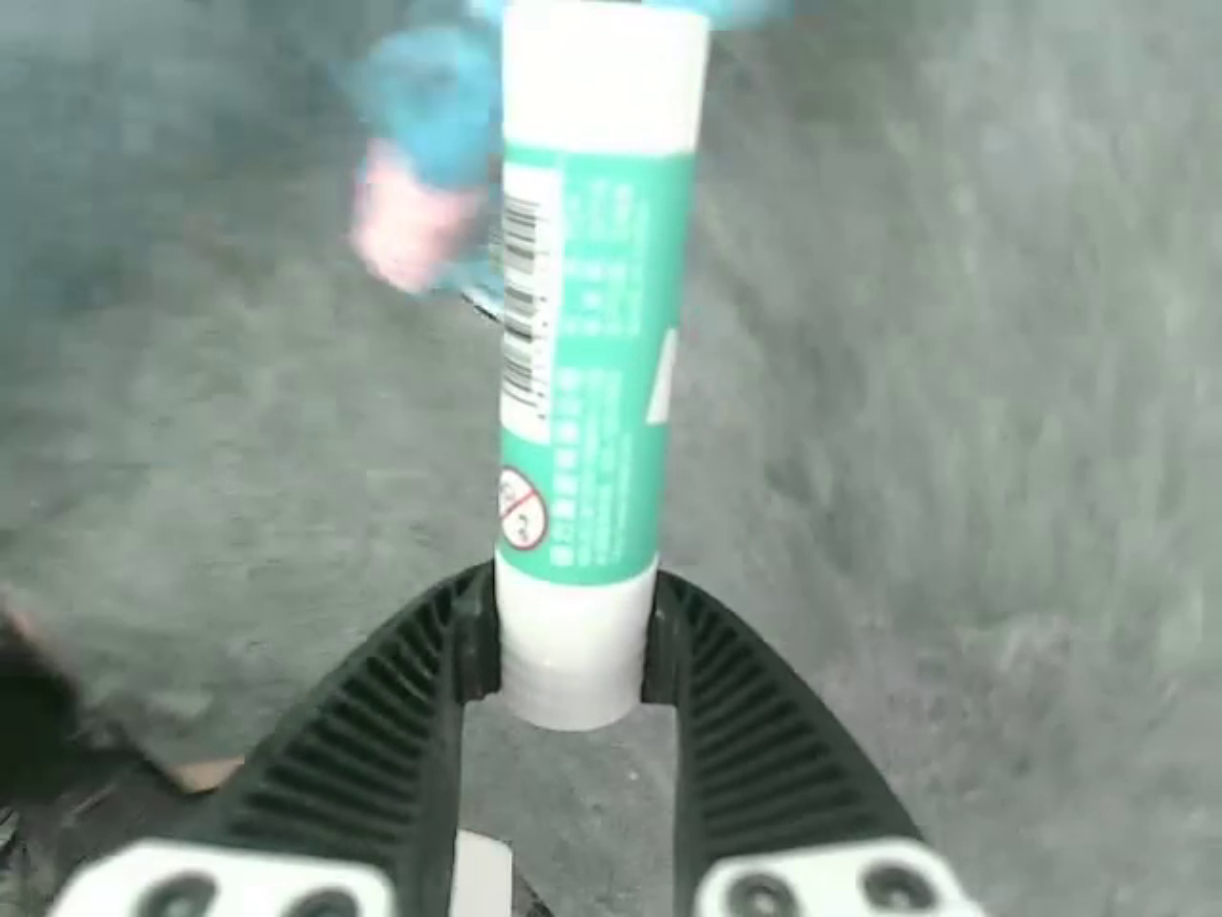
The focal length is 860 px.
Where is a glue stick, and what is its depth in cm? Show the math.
Location: (583, 344)
Edges: (503, 358), (672, 373)
Apparent size = √((672 - 503)² + (373 - 358)²) = 170 px
Physical size ≈ 2.0 cm
Distance from the camera = focal length × physical size / apparent size = 860 × 2.0 / 170 = 10.1 cm
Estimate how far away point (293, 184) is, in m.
0.216
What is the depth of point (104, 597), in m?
0.229
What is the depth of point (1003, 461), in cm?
24.6
